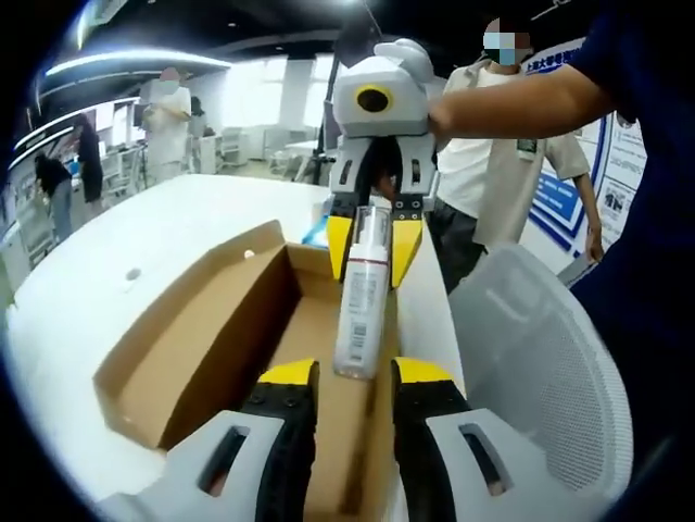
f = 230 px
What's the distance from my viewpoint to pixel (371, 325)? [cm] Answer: 14.2 cm, roughly.
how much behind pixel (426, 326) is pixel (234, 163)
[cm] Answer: Pixel (234, 163) is 359.6 cm farther back.
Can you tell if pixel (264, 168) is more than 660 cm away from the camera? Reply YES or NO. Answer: NO
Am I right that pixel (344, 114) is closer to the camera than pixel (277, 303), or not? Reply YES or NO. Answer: YES
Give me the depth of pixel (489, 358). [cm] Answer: It's 27.1 cm away.
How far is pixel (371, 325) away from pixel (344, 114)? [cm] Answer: I'd say 16.0 cm.
